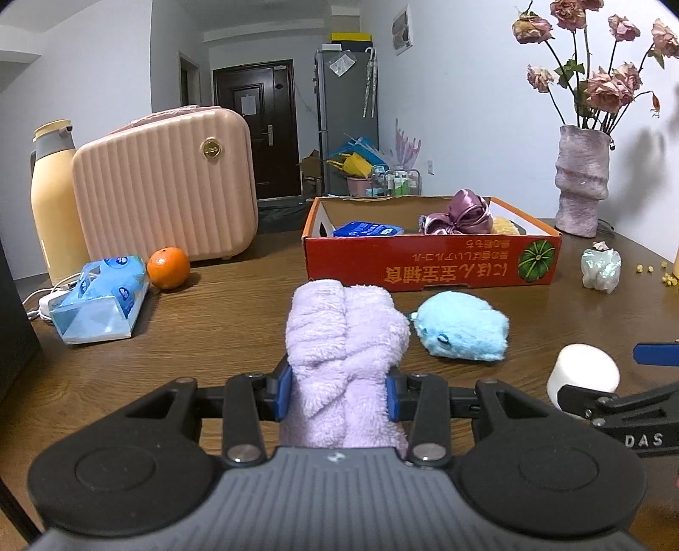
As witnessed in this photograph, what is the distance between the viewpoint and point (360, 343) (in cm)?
13.1

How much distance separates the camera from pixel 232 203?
0.43 m

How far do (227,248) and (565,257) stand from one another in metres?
0.56

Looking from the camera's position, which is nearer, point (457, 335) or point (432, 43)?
point (457, 335)

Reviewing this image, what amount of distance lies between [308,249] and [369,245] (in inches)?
2.57

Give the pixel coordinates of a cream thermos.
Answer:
(55, 199)

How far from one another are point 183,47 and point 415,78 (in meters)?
2.65

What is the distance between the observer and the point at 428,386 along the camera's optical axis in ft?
0.31

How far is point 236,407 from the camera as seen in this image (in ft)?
0.26

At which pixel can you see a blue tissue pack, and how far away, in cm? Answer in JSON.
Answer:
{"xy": [100, 293], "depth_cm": 27.3}

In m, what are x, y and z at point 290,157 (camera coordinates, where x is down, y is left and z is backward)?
(-1.866, 0.695, -4.405)

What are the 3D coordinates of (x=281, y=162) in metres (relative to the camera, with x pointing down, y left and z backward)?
(-1.794, 0.828, -4.418)

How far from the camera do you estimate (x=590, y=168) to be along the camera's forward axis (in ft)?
1.52

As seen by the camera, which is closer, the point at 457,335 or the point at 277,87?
the point at 457,335

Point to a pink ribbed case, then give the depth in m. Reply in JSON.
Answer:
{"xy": [169, 186], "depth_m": 0.400}

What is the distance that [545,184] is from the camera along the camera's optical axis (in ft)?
2.90

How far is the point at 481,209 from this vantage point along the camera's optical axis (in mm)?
359

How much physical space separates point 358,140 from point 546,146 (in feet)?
6.17

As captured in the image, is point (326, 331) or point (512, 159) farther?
point (512, 159)

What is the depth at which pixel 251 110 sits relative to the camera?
156.97 inches

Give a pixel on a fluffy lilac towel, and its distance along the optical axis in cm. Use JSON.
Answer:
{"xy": [346, 340], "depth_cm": 13.4}
